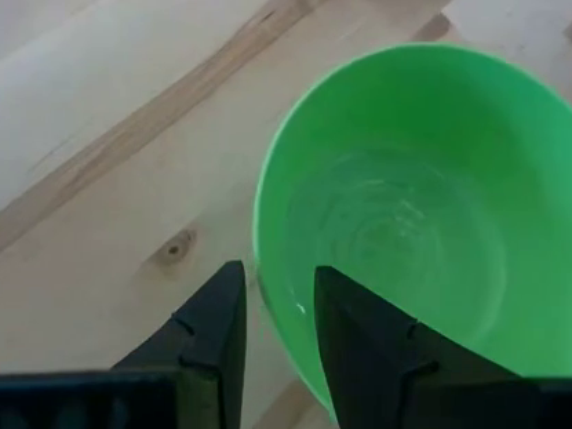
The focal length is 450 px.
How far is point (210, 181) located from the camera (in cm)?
15.9

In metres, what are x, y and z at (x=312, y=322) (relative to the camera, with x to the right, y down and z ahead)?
(0.009, 0.037, 0.157)

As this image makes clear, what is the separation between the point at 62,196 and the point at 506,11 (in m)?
0.21

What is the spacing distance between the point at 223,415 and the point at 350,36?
162 mm

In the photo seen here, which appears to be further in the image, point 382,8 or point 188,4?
point 382,8

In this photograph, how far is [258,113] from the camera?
0.17 meters

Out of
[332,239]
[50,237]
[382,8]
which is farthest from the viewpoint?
[382,8]

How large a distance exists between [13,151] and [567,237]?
19.0cm

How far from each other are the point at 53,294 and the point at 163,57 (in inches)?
3.66

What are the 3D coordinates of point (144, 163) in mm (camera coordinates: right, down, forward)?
(-50, -18, 154)

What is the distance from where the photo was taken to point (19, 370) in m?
0.13

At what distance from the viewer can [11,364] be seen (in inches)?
5.17

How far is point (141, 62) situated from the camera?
0.525 ft

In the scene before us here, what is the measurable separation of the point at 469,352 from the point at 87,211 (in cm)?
12.3

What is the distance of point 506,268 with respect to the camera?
17.1cm

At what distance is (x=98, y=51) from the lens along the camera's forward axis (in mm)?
157

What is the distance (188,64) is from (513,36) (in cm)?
14.7

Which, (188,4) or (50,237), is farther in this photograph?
(188,4)

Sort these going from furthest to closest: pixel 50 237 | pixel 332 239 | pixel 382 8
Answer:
1. pixel 382 8
2. pixel 332 239
3. pixel 50 237

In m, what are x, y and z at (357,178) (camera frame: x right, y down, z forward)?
(0.026, -0.013, 0.168)

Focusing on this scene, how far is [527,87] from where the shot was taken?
0.481ft

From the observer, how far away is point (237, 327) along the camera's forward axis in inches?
3.09

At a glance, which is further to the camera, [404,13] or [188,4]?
[404,13]
